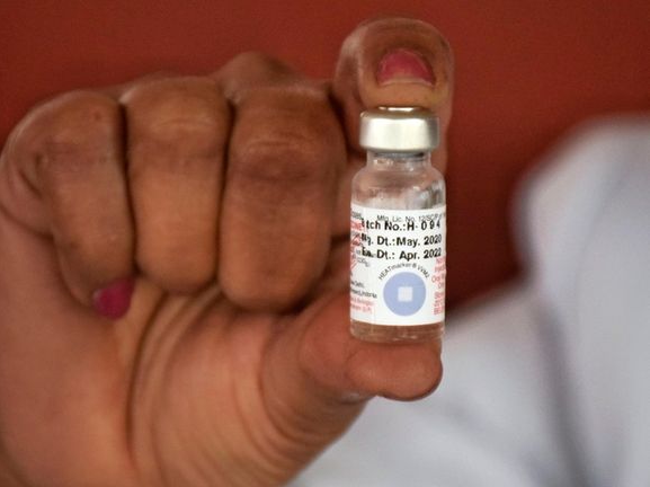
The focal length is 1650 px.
Seen from the camera, the vial label lies at a depth of 11 inches.
The distance from the camera to the vaccine vial at <397, 229> is 11 inches.
